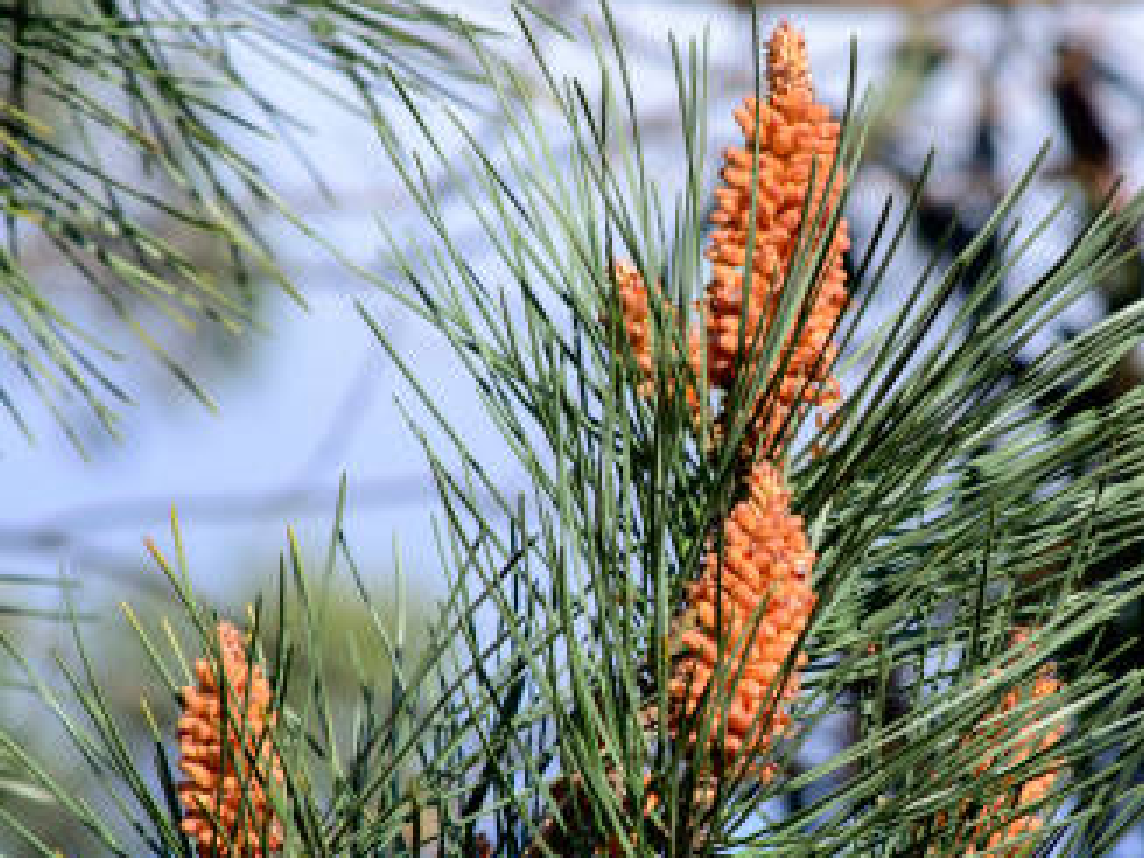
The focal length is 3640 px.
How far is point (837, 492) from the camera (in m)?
0.635
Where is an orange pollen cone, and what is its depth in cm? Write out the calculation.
Pixel: (778, 239)
Edges: (771, 443), (785, 26)
Size in pixels = √((785 − 771)² + (443 − 26)²) = 417 px
True size ≈ 7.1 cm
Distance from the camera = focal length × true size ÷ size in pixels = 3640 × 7.1 ÷ 417 = 62.0 cm
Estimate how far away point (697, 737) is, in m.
0.588
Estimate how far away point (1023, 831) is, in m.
0.624
